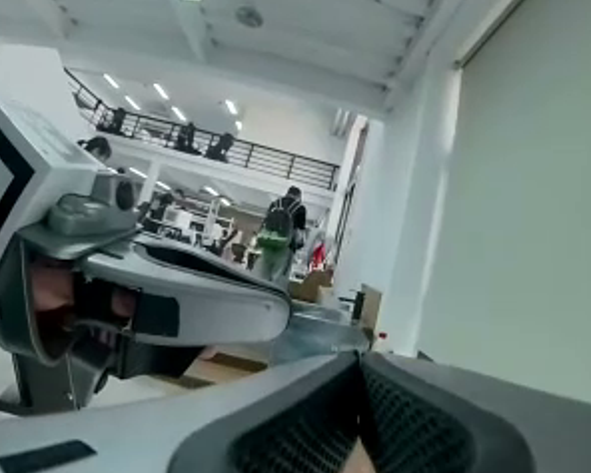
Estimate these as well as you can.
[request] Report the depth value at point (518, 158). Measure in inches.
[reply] About 41.5 inches
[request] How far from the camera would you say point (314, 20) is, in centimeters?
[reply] About 236.1 centimeters
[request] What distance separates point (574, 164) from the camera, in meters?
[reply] About 0.725 meters
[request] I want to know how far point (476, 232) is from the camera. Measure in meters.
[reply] About 1.312 meters
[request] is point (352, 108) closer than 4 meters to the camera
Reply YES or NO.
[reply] YES
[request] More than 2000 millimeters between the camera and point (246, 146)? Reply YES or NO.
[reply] YES
